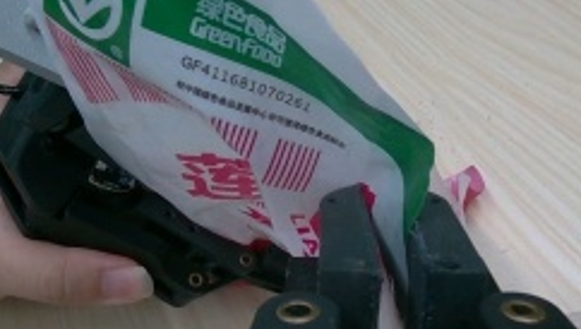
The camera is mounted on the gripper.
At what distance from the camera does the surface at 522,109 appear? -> 28.8 cm.
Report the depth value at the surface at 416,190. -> 9.6 cm.
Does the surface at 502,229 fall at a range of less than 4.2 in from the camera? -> No.
